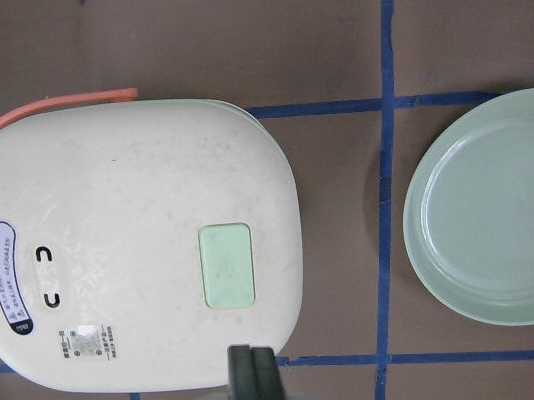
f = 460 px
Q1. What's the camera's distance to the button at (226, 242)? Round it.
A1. approx. 0.23 metres

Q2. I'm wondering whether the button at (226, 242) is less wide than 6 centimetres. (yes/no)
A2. yes

